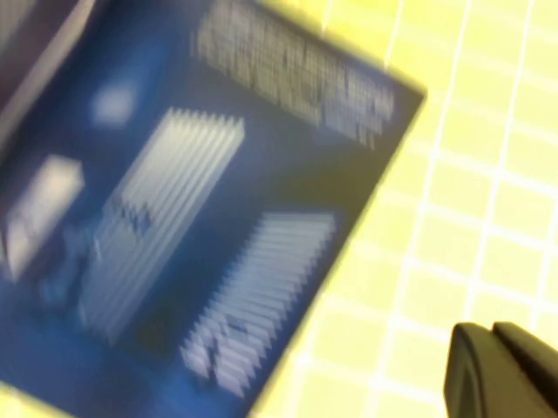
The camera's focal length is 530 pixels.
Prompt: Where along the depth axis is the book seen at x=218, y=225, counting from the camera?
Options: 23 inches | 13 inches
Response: 13 inches

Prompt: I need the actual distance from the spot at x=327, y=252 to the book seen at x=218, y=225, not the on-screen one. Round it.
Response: 3 inches.

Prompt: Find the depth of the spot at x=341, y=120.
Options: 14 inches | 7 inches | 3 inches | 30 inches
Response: 14 inches

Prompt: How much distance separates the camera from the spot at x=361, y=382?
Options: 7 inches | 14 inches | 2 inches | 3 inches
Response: 14 inches

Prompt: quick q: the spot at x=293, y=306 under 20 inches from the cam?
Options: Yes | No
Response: Yes

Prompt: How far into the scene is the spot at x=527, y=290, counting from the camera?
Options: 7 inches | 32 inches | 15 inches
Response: 15 inches

